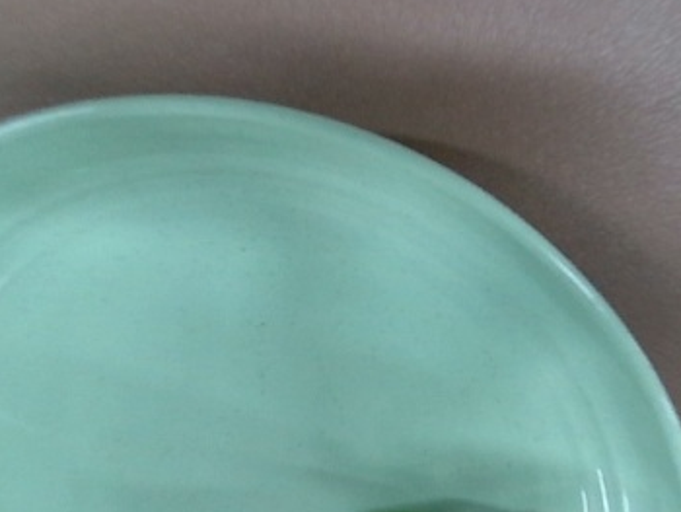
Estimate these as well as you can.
Prompt: Guess how far the point at (253, 24) is from the lens.
Response: 6.1in

Prompt: Let me know the depth of the point at (156, 24).
Response: 6.2in

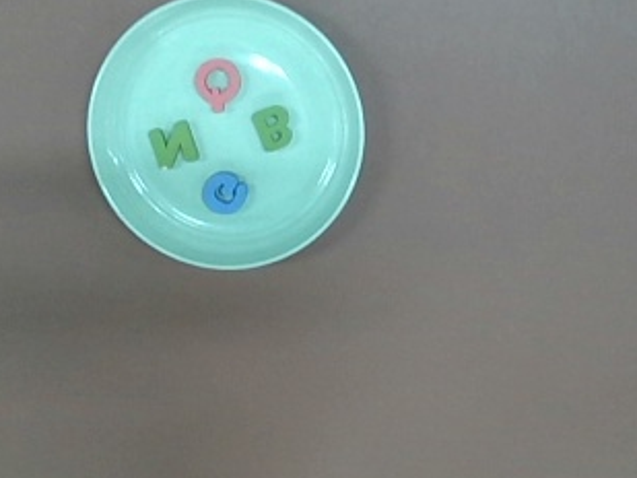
Prompt: Guess how far the point at (545, 402) is from the lens.
Response: 25.2in

Prompt: Let me know the depth of the point at (17, 213).
Response: 24.1in

